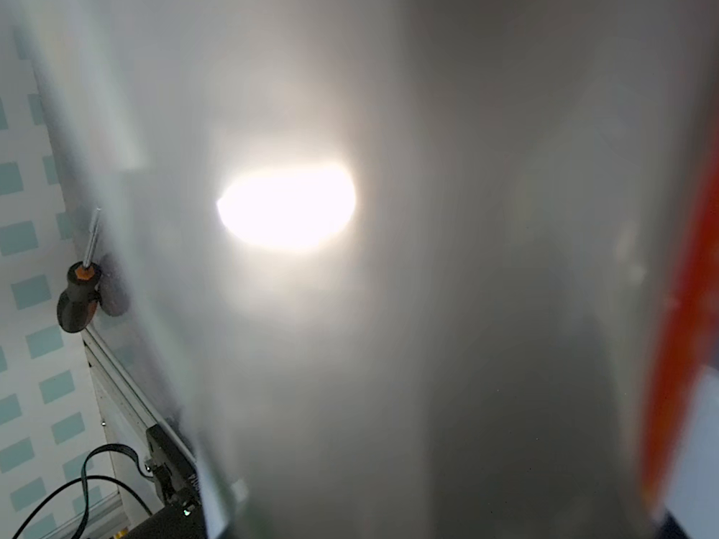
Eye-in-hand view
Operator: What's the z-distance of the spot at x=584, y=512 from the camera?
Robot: 7.5 centimetres
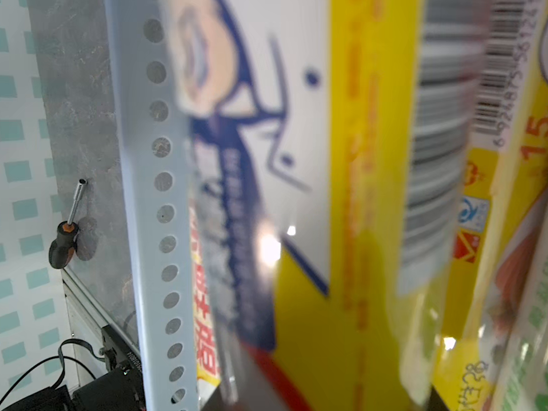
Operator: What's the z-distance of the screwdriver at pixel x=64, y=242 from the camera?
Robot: 54.5 centimetres
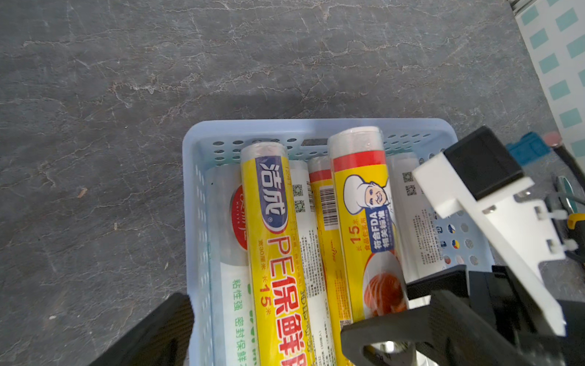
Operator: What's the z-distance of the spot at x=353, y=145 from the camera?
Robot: 16.8 centimetres
